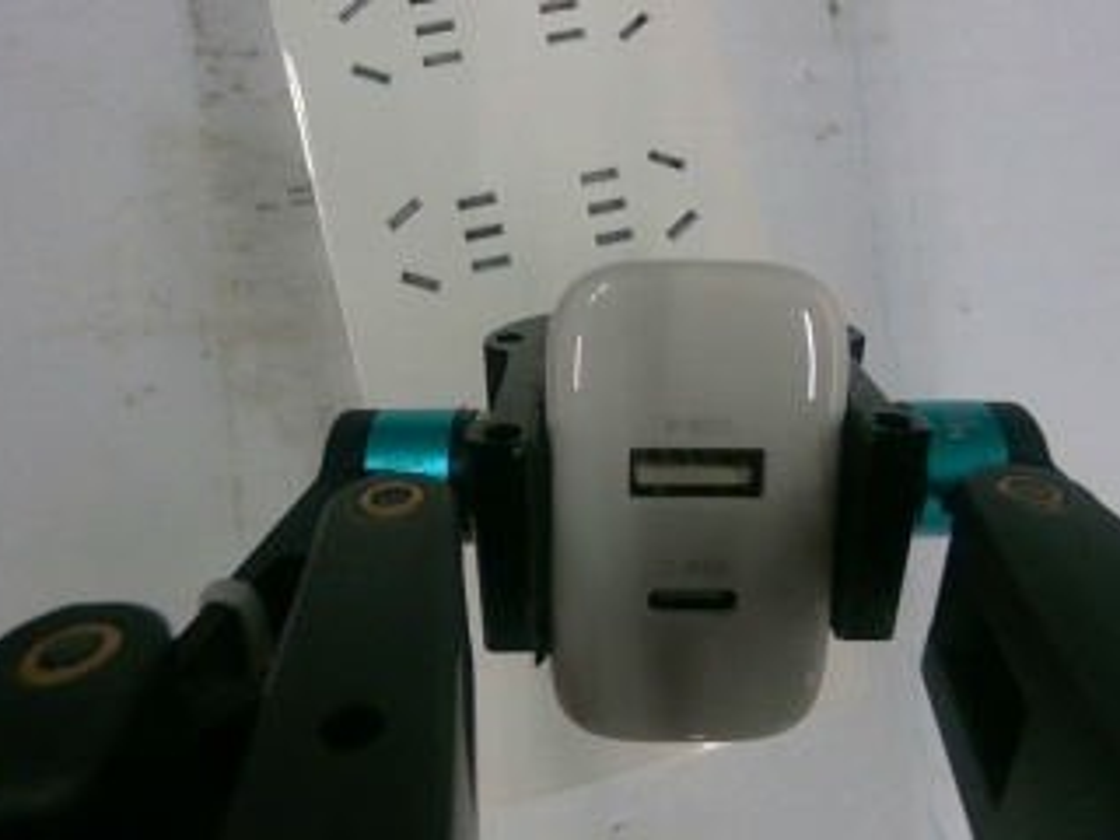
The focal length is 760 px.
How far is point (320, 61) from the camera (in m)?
0.146
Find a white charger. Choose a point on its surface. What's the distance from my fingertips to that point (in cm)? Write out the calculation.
Where the fingertips would meet: pixel (664, 463), depth ~ 11.2 cm
White charger: pixel (694, 393), depth ~ 9.0 cm
Ahead = object depth - fingertip depth = 9.0 - 11.2 = -2.2 cm
Right of the fingertips ~ 0.2 cm
Down from the fingertips ~ -1.0 cm
Straight-line distance = sqrt(ahead**2 + right**2 + down**2) = sqrt((-2.2)**2 + 0.2**2 + (-1.0)**2) = 2.4 cm
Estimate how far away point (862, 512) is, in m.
0.088
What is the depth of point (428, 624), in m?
0.060
